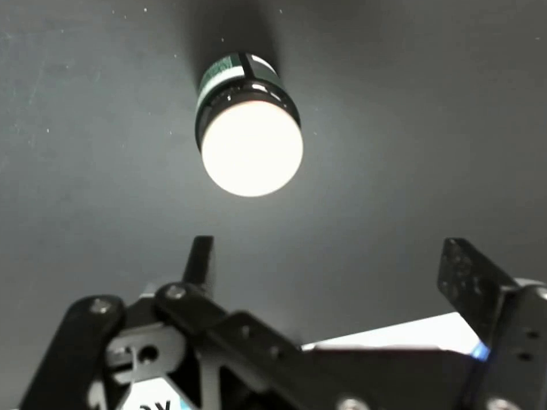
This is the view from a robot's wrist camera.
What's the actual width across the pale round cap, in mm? 55 millimetres
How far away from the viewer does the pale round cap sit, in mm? 226 millimetres
